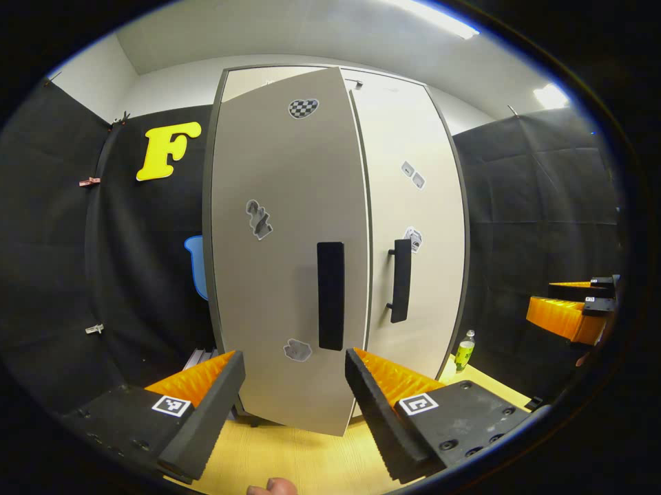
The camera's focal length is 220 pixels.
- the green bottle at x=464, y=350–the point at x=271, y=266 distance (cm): 74.0
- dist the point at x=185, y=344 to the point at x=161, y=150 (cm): 101.8
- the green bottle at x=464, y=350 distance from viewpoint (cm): 58.8
